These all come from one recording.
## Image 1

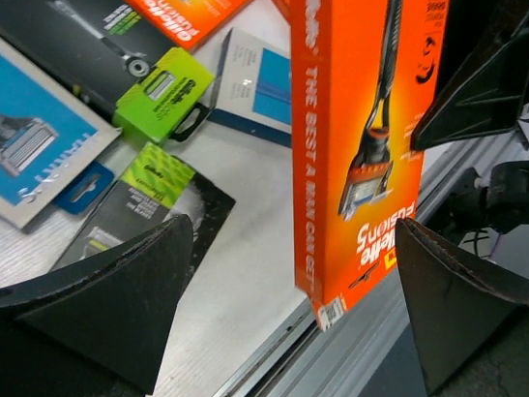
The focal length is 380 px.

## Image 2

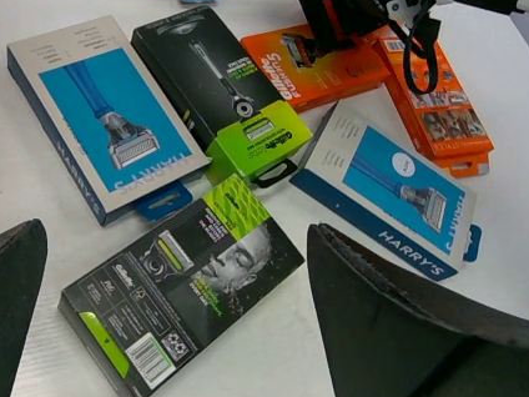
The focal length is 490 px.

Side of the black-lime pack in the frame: left.
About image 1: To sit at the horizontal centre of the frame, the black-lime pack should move right.
